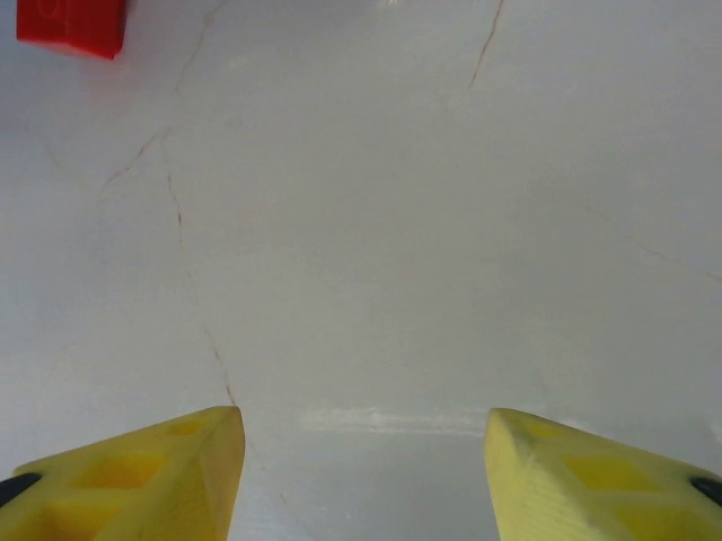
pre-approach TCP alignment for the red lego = left: 10.5 cm, up: 8.0 cm
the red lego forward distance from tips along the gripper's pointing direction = 11.9 cm
